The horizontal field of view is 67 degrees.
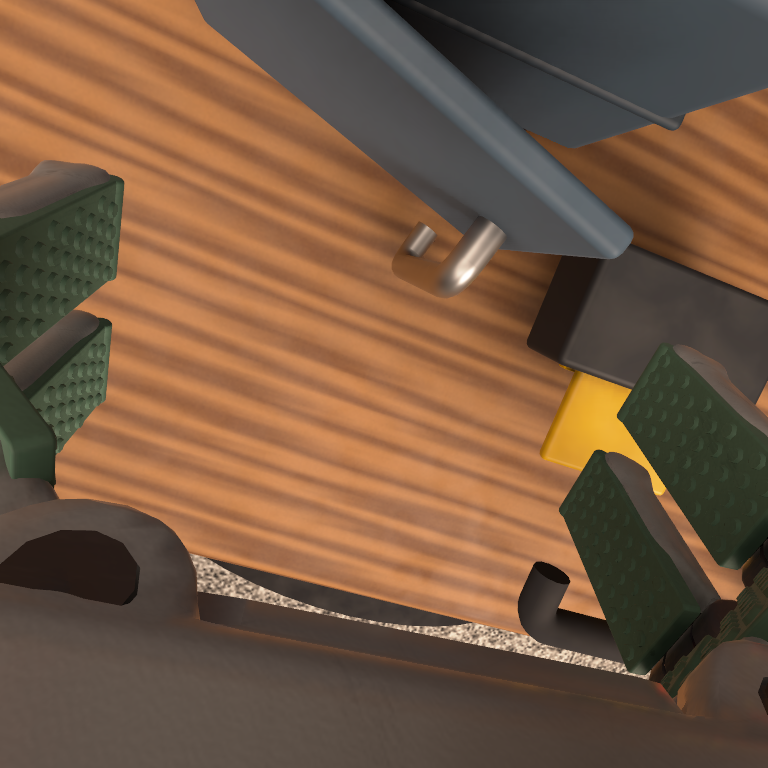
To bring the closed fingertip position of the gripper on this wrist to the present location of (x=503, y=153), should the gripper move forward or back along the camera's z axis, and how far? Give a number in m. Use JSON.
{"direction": "forward", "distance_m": 0.040}

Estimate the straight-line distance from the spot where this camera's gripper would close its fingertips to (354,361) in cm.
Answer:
29.6

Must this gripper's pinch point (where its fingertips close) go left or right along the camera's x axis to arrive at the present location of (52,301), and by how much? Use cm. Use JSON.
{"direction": "left", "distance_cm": 5.1}

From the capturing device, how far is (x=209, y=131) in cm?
37.5

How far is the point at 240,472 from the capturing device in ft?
1.426

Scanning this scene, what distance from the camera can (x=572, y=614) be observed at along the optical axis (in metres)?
0.313

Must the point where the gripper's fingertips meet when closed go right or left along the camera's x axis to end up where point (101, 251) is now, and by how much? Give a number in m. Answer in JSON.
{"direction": "left", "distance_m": 0.049}

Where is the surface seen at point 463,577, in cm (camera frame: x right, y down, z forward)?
(6.6, 16.0, 48.2)

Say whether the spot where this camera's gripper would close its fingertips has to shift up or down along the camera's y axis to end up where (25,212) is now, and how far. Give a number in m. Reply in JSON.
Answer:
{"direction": "up", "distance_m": 0.021}

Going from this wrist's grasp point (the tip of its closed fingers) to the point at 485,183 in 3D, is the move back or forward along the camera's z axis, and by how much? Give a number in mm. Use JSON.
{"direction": "forward", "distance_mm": 72}

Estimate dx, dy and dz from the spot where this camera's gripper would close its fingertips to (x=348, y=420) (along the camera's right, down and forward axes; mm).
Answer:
(-25, 30, 306)

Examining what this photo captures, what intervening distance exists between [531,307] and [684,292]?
109mm

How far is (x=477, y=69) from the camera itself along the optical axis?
248 millimetres

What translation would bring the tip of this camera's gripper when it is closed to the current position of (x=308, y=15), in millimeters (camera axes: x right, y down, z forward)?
(-20, -104, 41)

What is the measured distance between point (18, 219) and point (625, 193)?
1.384ft

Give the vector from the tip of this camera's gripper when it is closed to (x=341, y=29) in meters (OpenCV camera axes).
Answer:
(-0.010, -0.095, 0.032)

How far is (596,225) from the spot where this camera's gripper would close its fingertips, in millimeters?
94

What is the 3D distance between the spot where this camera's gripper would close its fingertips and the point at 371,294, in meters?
0.291

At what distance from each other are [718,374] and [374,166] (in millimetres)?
321

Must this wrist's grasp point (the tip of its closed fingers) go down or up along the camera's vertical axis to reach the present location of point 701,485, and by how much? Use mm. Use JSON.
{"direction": "down", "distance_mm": 21}
